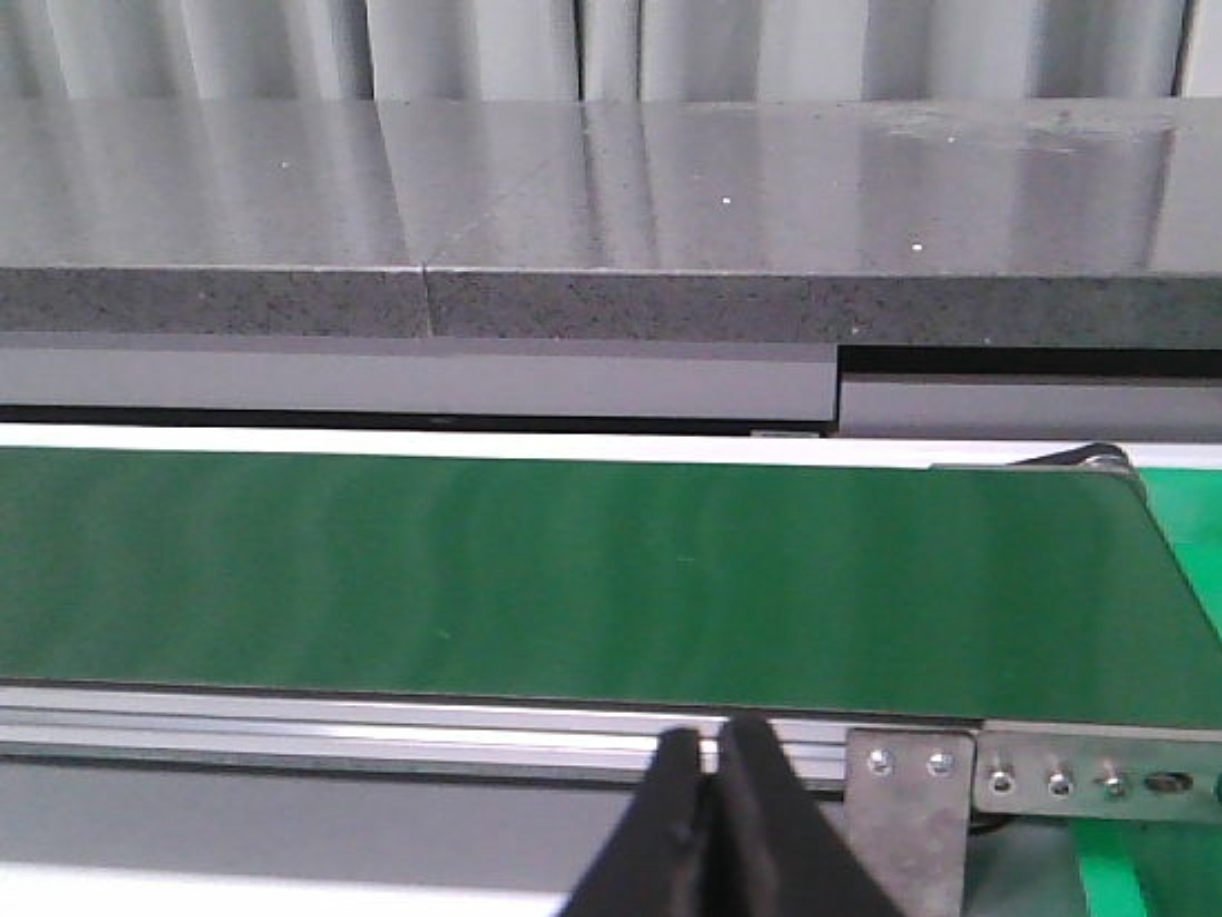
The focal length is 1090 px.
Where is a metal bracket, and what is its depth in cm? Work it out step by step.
Position in the image: (907, 777)
Opposite edges: (849, 825), (967, 825)
Size in the image = 967 - 849 = 118 px
True size ≈ 3.2 cm
Distance = focal length × true size / size in the image = 1090 × 3.2 / 118 = 29.6 cm
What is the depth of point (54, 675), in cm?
31.7
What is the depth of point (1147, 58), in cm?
105.3
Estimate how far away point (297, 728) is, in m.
0.317
